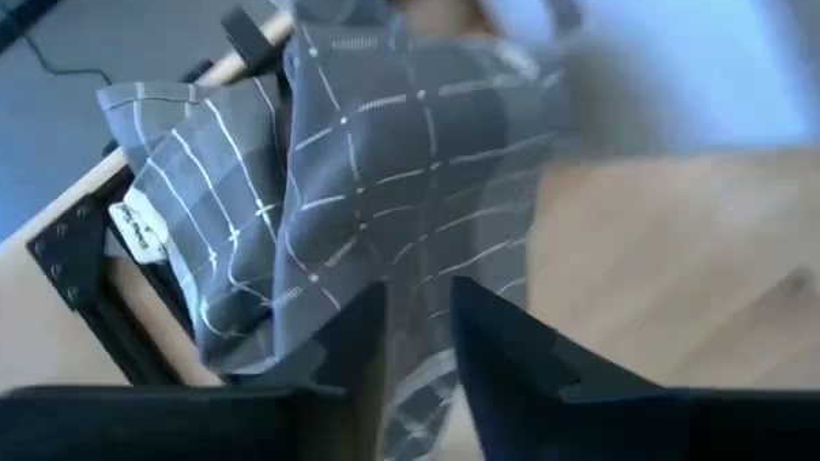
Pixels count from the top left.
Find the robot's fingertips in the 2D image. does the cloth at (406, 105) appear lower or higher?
Higher.
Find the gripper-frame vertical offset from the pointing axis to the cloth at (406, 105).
Up 4.4 centimetres.
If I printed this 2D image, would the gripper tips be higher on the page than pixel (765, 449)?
Yes.
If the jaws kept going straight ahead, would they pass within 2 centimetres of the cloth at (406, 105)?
No.
